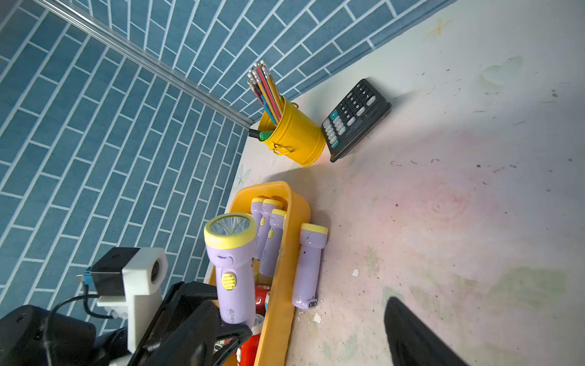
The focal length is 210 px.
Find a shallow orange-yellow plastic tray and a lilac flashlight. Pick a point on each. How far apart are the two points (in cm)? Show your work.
Shallow orange-yellow plastic tray: pixel (279, 291), depth ≈ 31.5 cm
Lilac flashlight: pixel (313, 233), depth ≈ 32.8 cm
Gap in the image plane ≈ 9.7 cm
Depth gap = 32.8 - 31.5 = 1.3 cm
Straight-line distance = √(gap in the image plane² + depth gap²) = √(9.7² + 1.3²) = 9.8 cm
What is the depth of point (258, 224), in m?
0.46
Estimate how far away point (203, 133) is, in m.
0.77
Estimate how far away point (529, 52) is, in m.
0.23
